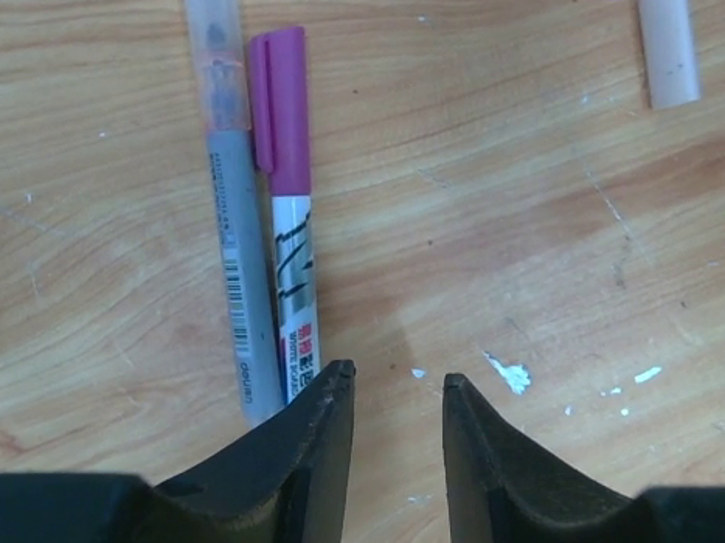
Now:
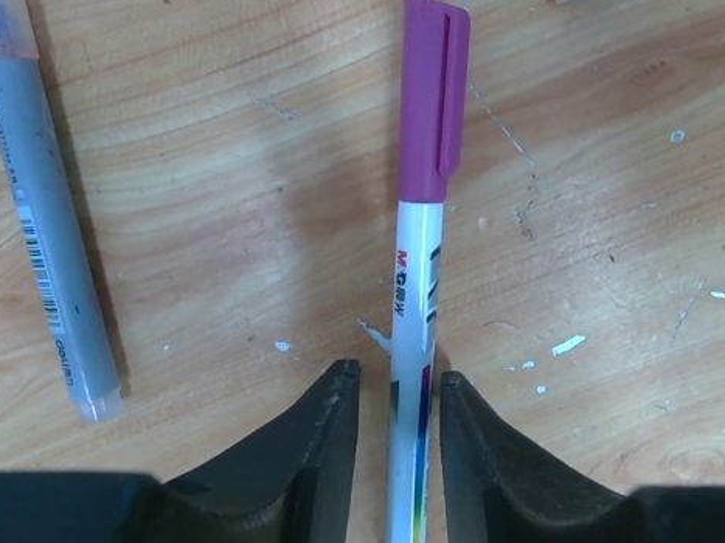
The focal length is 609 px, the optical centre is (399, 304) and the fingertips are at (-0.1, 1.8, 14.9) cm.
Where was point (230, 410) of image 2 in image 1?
[368, 428]
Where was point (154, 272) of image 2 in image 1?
[320, 307]
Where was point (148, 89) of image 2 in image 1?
[332, 158]
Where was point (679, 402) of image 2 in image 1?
out of view
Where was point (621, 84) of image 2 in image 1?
[695, 171]
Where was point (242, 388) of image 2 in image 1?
[382, 409]
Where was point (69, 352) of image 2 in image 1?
[251, 374]
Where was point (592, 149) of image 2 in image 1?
[671, 219]
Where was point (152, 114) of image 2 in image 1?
[334, 178]
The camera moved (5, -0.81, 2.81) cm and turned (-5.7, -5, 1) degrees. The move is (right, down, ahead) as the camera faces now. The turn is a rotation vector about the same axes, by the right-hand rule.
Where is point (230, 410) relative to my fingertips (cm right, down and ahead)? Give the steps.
In image 1: (368, 428)
Lens distortion: small
Corrected for the turn = (368, 428) rotated by (5.7, 5, -1) degrees = (423, 366)
Shift in x = 423 - 230 = 193 px
Pixels from centre = 423 - 399 = 24 px
Depth = (focal length * move right - pixels from centre * move ahead) / shift = (609 * 5 - 24 * 2.81) / 193 = (3045 - 67.44) / 193 = 2977.56 / 193 = 15.4 cm
Right of the camera = (x - centre x) * depth / focal length = (230 - 399) * 15.4 / 609 = -4.3 cm
Down from the camera = (y - centre y) * depth / focal length = (410 - 304) * 15.4 / 609 = 2.7 cm
Offset = (right, down, depth) - fingertips = (-4.3, 2.7, 15.4) - (-0.1, 1.8, 14.9) = (-4.2, 0.9, 0.5) cm
Is that point where the fingertips would close? maybe
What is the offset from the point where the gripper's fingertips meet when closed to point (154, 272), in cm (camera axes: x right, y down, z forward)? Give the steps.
In image 1: (320, 307)
Lens distortion: small
Corrected for the turn = (320, 307) rotated by (5.7, 5, -1) degrees = (373, 247)
Shift in x = 373 - 154 = 219 px
Pixels from centre = 373 - 399 = -26 px
Depth = (focal length * move right - pixels from centre * move ahead) / shift = (609 * 5 - (-26) * 2.81) / 219 = (3045 - (-73.06)) / 219 = 3118.06 / 219 = 14.2 cm
Right of the camera = (x - centre x) * depth / focal length = (154 - 399) * 14.2 / 609 = -5.7 cm
Down from the camera = (y - centre y) * depth / focal length = (272 - 304) * 14.2 / 609 = -0.7 cm
Offset = (right, down, depth) - fingertips = (-5.7, -0.7, 14.2) - (-0.1, 1.8, 14.9) = (-5.6, -2.5, -0.7) cm
Is that point where the fingertips would close? no
